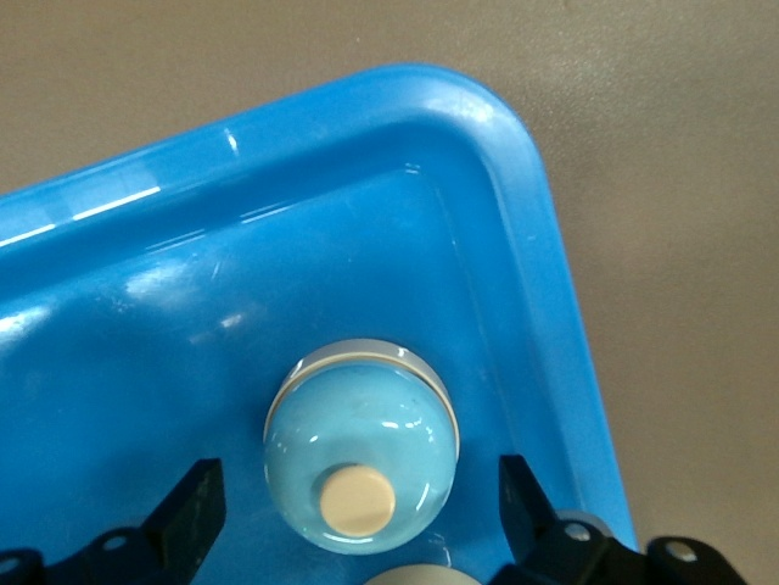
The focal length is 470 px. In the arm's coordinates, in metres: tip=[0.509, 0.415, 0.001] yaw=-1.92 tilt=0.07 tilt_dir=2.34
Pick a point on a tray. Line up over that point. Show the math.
Tray: pixel (374, 204)
Going straight down, the gripper lands at: (361, 466)
Error right in the image: about 0.007 m
Error up in the image: about 0.089 m
Image right, in the arm's axes = (cos(yaw), sin(yaw)) = (cos(-1.92), sin(-1.92)) = (-0.342, -0.940)
Image up, in the arm's axes = (-sin(yaw), cos(yaw)) = (0.940, -0.342)
Move = error right * image right + error up * image up = 0.007 * (-0.342, -0.940) + 0.089 * (0.940, -0.342) = (0.081, -0.037) m
New position = tip + move = (0.509, 0.415) + (0.081, -0.037) = (0.590, 0.378) m
Length of the move = sqrt(0.081^2 + (-0.037)^2) = 0.089 m
Lined up to begin with (within 0.02 m)? 0.089 >= 0.02, so no
